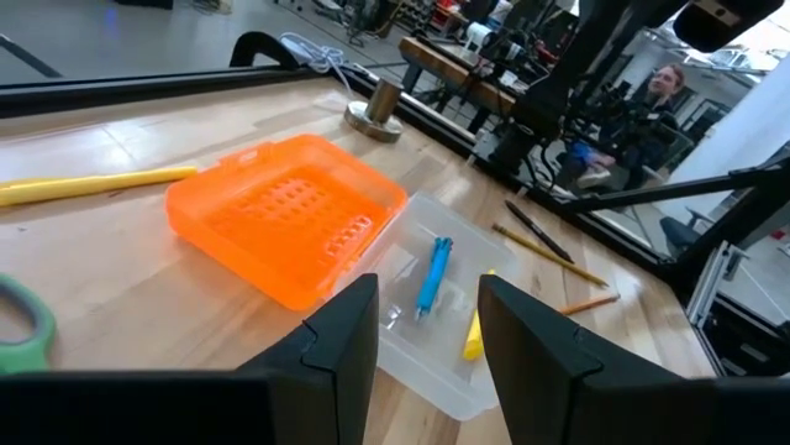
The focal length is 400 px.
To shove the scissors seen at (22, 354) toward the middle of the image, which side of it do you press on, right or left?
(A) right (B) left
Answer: B
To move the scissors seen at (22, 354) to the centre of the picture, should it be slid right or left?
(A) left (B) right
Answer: B
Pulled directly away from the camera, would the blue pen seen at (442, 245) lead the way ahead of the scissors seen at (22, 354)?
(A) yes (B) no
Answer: A
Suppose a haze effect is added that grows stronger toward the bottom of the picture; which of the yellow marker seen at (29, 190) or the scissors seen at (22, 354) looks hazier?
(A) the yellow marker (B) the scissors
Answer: B
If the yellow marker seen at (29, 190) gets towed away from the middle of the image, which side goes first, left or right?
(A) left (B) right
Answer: A
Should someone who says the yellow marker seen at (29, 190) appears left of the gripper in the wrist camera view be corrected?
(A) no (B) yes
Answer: A
